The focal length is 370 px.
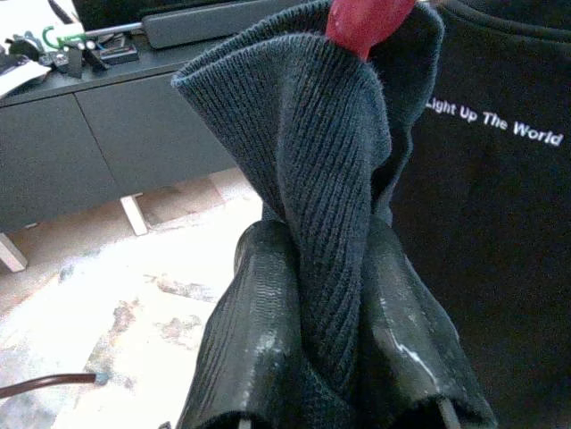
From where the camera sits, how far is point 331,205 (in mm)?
62

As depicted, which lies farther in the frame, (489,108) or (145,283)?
(145,283)

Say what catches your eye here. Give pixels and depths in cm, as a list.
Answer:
- dark knit garment (312, 197): 6.3 cm

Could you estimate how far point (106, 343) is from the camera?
0.940 metres

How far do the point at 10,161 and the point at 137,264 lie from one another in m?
0.444

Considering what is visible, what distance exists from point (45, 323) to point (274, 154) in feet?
3.928

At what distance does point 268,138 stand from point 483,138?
0.276m

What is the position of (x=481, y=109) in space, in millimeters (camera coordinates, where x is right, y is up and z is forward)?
(153, 83, 286)

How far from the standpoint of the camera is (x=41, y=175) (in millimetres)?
939

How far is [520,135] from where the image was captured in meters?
0.275

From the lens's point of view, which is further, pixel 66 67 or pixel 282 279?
pixel 66 67

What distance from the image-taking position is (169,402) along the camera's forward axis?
2.674ft

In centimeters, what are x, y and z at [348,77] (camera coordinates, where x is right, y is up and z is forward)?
(1.0, 2.4, 6.3)

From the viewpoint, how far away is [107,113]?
0.910m

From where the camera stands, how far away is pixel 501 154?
289mm

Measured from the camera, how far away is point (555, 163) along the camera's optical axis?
0.265m

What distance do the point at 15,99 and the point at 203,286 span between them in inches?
25.78

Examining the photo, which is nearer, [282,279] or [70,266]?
[282,279]
